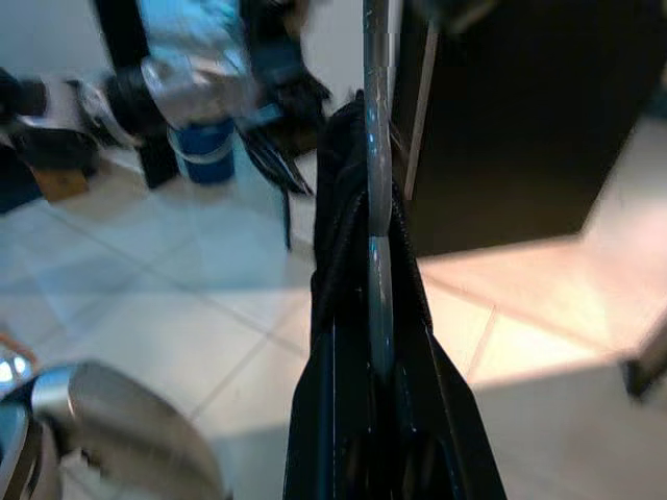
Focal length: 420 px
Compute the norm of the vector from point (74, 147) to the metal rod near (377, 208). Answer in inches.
15.4
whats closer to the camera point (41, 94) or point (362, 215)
point (362, 215)
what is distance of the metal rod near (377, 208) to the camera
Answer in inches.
3.1
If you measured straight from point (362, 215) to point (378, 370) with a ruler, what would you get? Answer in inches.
1.2
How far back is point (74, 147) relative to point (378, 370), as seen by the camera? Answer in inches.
12.0
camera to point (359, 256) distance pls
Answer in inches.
3.3
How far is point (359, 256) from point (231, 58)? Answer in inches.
12.9
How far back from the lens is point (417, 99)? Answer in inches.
36.9
